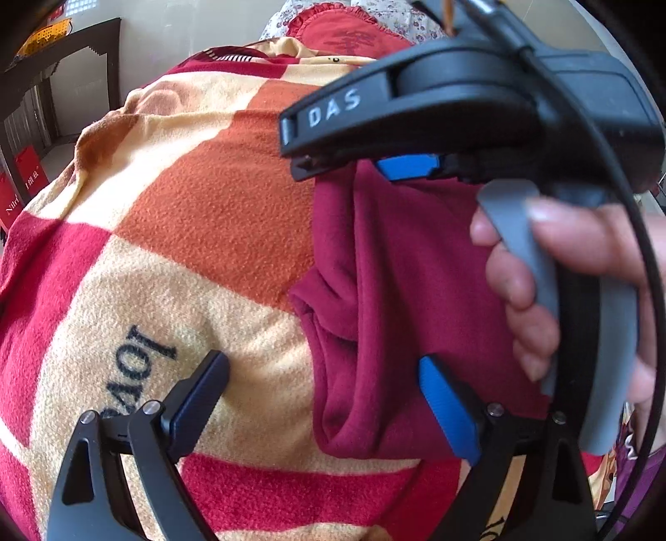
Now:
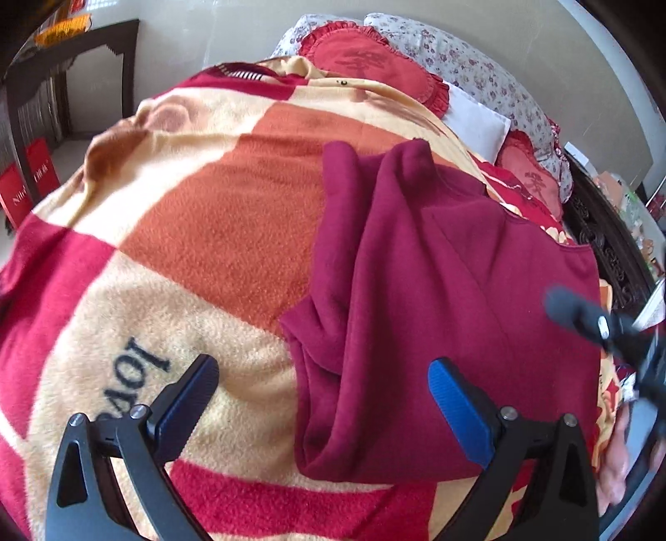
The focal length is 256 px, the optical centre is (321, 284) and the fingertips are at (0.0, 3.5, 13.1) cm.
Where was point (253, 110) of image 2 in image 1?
[245, 89]
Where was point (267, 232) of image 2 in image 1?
[269, 204]
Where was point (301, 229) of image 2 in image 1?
[305, 201]
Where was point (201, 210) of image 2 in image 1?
[199, 186]
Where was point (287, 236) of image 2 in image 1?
[291, 208]
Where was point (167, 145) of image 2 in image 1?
[159, 128]
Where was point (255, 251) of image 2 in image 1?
[259, 225]
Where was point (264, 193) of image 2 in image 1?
[264, 167]
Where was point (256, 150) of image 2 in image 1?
[252, 126]
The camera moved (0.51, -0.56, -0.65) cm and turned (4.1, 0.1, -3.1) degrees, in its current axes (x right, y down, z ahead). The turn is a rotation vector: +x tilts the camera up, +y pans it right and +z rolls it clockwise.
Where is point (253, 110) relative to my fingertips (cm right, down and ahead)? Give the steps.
Match in image 1: (245, 89)
Lens distortion: too large to triangulate
Estimated depth ≈ 20.6 cm
Right of the camera ≈ -6.9 cm
Down from the camera ≈ -17.4 cm
From the fingertips = (right, down, depth) - fingertips = (-6.9, -17.4, 20.6) - (0.0, 3.5, 13.1) = (-6.9, -20.9, 7.5) cm
Between the fingers? no
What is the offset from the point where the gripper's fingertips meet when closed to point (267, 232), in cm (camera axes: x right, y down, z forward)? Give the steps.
Match in image 1: (269, 204)
Lens distortion: too large to triangulate
Estimated depth ≈ 15.3 cm
Right of the camera ≈ -3.4 cm
Down from the camera ≈ -3.2 cm
From the fingertips = (right, down, depth) - fingertips = (-3.4, -3.2, 15.3) - (0.0, 3.5, 13.1) = (-3.4, -6.7, 2.2) cm
Between the fingers? no
